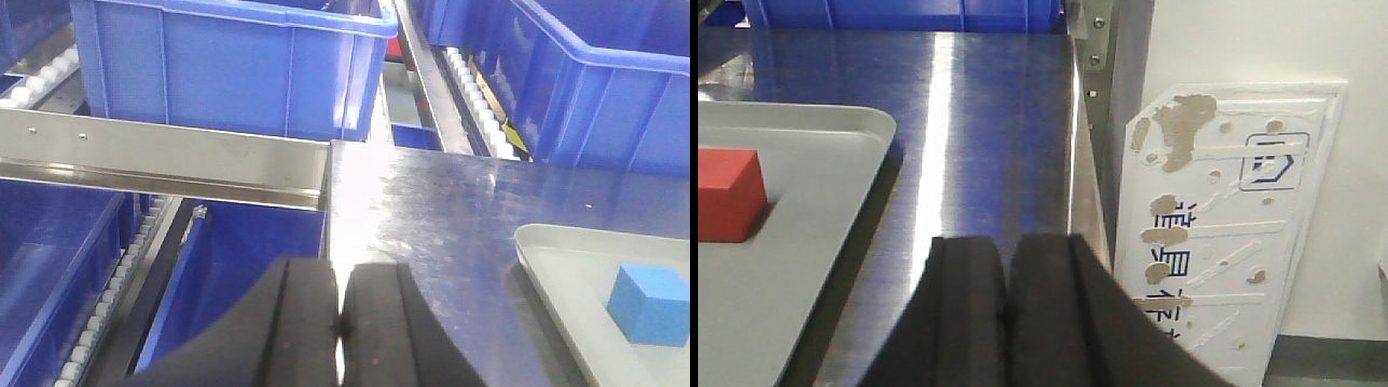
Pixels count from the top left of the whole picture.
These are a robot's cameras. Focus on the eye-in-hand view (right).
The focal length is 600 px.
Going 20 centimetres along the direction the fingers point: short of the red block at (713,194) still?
no
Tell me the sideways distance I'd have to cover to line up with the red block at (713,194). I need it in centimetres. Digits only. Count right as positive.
-14.7
